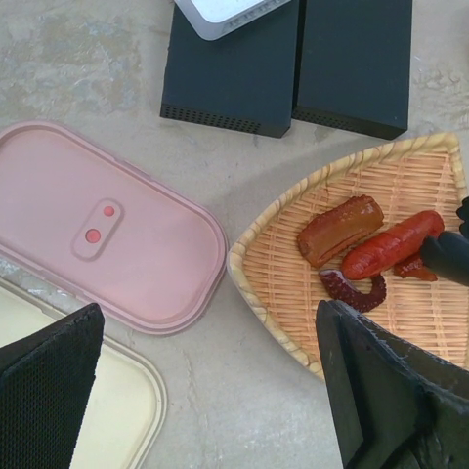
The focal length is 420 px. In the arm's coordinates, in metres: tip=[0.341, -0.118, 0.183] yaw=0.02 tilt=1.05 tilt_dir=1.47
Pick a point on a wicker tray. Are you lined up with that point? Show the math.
Wicker tray: at (406, 171)
Spot straight below the gripper: (179, 314)
Offset right in the image ≈ 0.179 m
Offset up in the image ≈ 0.116 m
Image right, in the arm's axes = (cos(yaw), sin(yaw)) = (cos(0.02), sin(0.02)) = (1.000, 0.020)
Image up, in the arm's axes = (-sin(yaw), cos(yaw)) = (-0.020, 1.000)
Move = offset right × image right + offset up × image up = 0.179 × (1.000, 0.020) + 0.116 × (-0.020, 1.000) = (0.177, 0.120) m
New position = tip + move = (0.341, -0.118) + (0.177, 0.120) = (0.518, 0.002) m
Distance to move = √(0.177² + 0.120²) = 0.214 m
Lined up (within 0.02 m)? 0.214 ≥ 0.02, so no
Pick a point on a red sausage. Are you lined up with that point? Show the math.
Red sausage: at (386, 249)
Spot straight below the gripper: (179, 314)
Offset right in the image ≈ 0.153 m
Offset up in the image ≈ 0.050 m
Image right, in the arm's axes = (cos(yaw), sin(yaw)) = (cos(0.02), sin(0.02)) = (1.000, 0.020)
Image up, in the arm's axes = (-sin(yaw), cos(yaw)) = (-0.020, 1.000)
Move = offset right × image right + offset up × image up = 0.153 × (1.000, 0.020) + 0.050 × (-0.020, 1.000) = (0.152, 0.053) m
New position = tip + move = (0.341, -0.118) + (0.152, 0.053) = (0.493, -0.065) m
Distance to move = √(0.152² + 0.053²) = 0.161 m
Lined up (within 0.02 m)? 0.161 ≥ 0.02, so no
